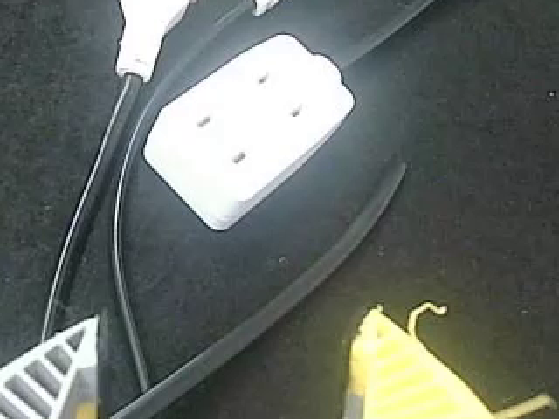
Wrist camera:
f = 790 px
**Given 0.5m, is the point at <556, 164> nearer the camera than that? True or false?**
True.

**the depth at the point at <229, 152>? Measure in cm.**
Around 18.2cm.

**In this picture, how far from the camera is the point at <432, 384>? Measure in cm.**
Around 10.9cm.

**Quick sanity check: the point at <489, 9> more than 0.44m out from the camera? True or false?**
False.

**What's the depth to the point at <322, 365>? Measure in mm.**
Around 190mm.

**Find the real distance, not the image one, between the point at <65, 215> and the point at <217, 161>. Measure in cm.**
Around 3.8cm.

